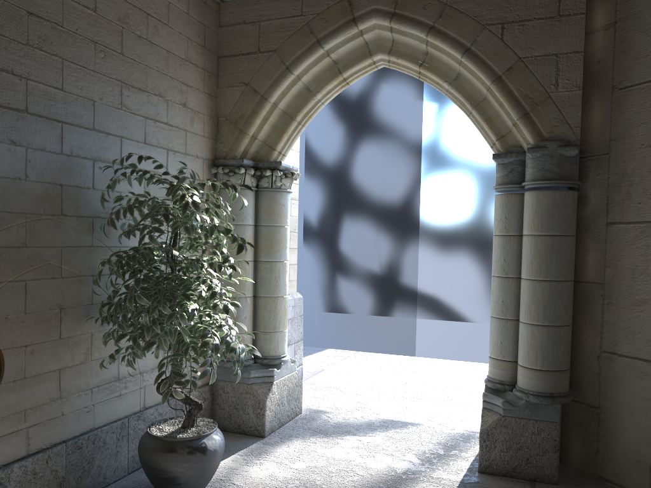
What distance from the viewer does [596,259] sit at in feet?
9.82

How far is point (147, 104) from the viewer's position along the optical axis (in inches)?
117

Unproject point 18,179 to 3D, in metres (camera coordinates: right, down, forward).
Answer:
(-1.23, -0.36, 2.26)

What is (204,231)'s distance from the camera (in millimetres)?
2633

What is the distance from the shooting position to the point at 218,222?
9.25ft

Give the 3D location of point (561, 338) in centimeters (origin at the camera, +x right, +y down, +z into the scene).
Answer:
(121, 35, 289)

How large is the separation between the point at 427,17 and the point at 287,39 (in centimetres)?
84

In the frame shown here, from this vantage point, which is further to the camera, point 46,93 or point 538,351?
point 538,351

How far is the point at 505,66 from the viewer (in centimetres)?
295

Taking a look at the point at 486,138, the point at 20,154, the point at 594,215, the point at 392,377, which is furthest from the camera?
the point at 392,377

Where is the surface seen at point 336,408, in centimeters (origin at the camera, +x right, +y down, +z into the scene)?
(8, 103, 416)

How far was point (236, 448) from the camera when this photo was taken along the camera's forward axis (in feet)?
10.9

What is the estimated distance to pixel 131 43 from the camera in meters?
2.83

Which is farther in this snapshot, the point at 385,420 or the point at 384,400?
the point at 384,400

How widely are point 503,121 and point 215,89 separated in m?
1.77

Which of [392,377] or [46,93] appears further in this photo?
[392,377]

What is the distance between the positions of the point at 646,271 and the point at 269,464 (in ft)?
7.13

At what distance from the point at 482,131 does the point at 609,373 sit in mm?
1472

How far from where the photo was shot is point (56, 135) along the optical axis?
2.42 m

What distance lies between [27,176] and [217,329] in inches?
39.4

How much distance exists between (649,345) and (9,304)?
9.41 ft

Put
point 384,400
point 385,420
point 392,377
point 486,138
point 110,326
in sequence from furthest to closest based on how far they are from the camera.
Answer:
point 392,377, point 384,400, point 385,420, point 486,138, point 110,326

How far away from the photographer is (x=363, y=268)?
522cm
